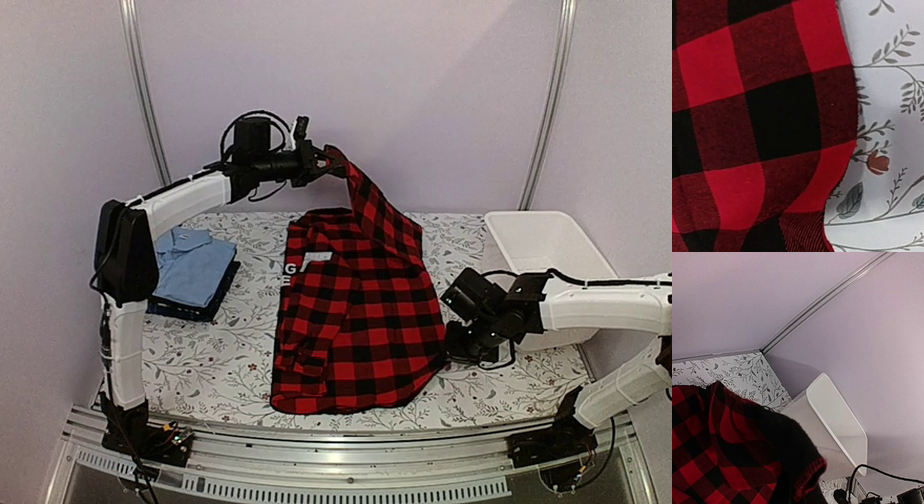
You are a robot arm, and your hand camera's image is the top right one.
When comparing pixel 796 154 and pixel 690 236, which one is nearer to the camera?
pixel 796 154

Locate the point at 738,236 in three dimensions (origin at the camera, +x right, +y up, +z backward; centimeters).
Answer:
(-3.8, -6.8, -15.2)

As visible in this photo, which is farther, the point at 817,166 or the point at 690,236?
the point at 690,236

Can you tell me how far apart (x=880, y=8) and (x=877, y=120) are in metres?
0.06

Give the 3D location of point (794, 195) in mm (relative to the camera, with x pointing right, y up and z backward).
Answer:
(-2, -38, -141)

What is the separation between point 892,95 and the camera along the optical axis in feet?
0.41

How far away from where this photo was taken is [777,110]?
0.14m

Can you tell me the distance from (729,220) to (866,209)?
0.08 metres

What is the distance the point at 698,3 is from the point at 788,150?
0.350 ft

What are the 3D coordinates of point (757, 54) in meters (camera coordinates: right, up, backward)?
(-0.022, 0.038, -0.138)

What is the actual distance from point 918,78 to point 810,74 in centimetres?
5.4

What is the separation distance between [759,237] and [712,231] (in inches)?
1.41

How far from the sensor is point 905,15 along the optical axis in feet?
0.39

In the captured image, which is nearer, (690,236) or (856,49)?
(856,49)

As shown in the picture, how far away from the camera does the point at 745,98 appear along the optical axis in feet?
0.47

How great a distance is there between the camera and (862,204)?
0.442 feet

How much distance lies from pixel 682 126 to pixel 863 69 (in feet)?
0.36

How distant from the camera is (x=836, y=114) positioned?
13.1 centimetres

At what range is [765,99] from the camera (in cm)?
13.9

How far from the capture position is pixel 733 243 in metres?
0.15

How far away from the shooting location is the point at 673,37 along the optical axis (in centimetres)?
15.1
